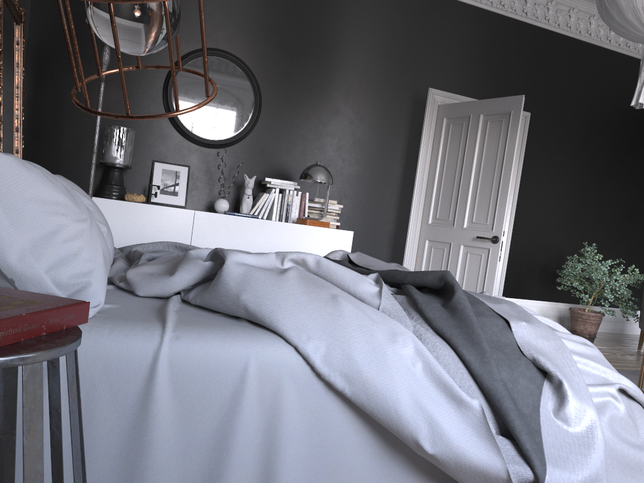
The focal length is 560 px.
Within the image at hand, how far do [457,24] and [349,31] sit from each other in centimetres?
130

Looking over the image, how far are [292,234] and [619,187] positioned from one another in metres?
4.70

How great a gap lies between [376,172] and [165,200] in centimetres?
222

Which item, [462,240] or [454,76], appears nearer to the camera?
[462,240]

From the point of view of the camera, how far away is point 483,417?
167 centimetres

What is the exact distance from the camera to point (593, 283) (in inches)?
252

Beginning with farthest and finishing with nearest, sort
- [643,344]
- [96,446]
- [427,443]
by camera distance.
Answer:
[643,344] → [427,443] → [96,446]

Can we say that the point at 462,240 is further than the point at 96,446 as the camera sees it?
Yes

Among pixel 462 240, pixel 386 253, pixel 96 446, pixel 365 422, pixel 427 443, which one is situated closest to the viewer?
pixel 96 446

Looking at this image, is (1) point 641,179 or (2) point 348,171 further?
(1) point 641,179

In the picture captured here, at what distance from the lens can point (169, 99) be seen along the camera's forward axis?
5087mm

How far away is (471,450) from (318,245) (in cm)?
355

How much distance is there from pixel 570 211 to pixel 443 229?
2070mm

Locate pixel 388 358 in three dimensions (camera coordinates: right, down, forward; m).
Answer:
(0.21, 0.33, 1.73)

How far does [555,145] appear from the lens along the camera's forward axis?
6.75 m

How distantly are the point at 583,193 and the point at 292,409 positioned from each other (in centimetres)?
638

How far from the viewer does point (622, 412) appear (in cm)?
190

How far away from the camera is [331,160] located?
5756 millimetres

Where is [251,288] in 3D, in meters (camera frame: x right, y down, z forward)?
(-0.23, 0.12, 1.80)

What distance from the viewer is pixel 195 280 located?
199 centimetres

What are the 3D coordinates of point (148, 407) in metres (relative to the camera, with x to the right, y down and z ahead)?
(-0.48, 0.42, 1.53)

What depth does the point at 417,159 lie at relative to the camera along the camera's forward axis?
6109 millimetres

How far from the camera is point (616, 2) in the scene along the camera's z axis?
315 centimetres
